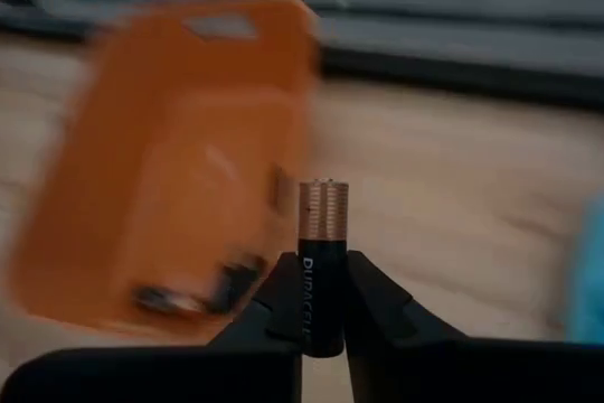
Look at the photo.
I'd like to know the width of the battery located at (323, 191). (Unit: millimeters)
11 mm
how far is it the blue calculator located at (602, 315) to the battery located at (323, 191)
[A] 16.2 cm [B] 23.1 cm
A
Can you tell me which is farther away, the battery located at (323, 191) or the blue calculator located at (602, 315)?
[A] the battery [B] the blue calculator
B
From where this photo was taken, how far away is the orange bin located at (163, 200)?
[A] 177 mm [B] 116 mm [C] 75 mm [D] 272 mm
D
